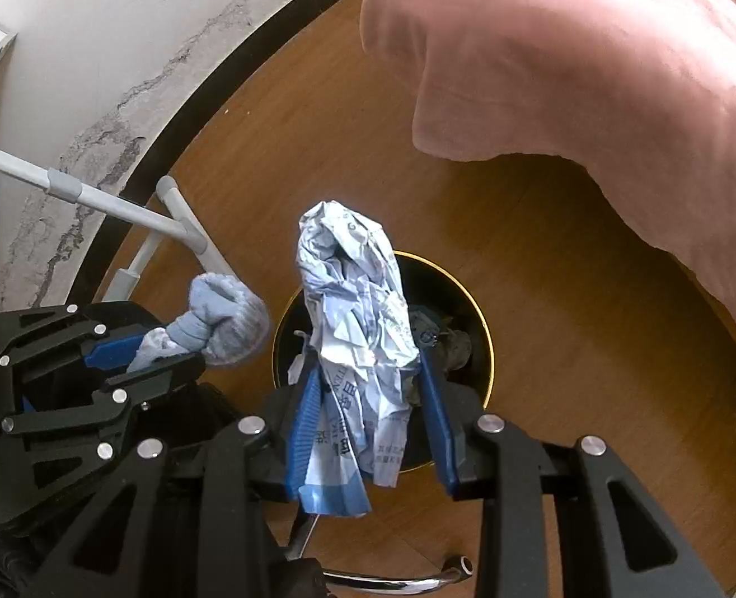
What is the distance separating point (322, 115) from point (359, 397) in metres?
0.754

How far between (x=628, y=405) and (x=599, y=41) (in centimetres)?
60.0

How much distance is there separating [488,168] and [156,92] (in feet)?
2.687

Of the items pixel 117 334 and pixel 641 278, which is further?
pixel 641 278

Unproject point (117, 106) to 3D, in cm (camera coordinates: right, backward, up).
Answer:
(-62.4, -57.8, 45.9)

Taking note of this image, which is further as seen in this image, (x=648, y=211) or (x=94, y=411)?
(x=648, y=211)

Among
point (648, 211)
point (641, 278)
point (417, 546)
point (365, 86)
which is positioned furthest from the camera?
point (365, 86)

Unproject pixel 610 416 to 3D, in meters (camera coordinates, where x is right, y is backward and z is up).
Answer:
(0.442, -0.488, -0.225)

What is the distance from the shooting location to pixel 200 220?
0.770 metres

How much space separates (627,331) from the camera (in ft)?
1.620

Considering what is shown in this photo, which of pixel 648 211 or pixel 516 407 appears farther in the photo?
pixel 516 407

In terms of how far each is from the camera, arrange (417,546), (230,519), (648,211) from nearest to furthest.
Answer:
(230,519)
(648,211)
(417,546)

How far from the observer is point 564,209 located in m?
0.545

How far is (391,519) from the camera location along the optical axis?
22.82 inches

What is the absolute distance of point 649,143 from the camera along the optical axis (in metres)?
0.177

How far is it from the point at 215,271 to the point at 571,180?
0.758 metres

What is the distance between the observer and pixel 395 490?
58.5cm

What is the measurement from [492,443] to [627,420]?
2.092 ft

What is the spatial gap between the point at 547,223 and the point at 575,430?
38.2 centimetres

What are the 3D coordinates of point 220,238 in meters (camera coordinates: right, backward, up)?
(-0.345, -0.745, 0.137)

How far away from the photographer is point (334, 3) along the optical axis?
740 millimetres

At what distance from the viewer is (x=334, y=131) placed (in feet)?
2.264

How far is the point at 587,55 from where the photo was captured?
15.7 centimetres
